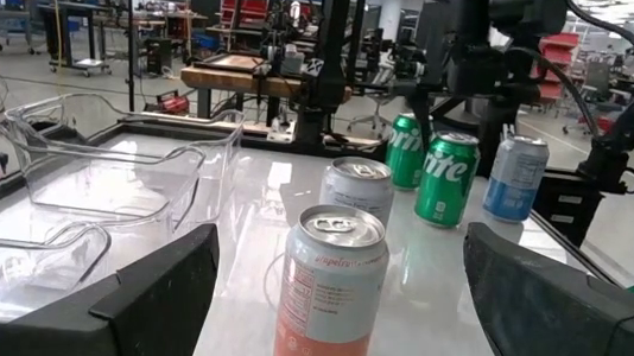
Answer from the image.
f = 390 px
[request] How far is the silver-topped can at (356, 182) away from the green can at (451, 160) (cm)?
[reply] 23.8
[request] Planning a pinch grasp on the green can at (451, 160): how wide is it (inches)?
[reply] 2.6
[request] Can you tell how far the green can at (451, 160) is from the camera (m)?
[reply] 0.505
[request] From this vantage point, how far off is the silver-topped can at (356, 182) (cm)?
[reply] 32.1
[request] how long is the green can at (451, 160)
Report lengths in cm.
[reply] 12.9
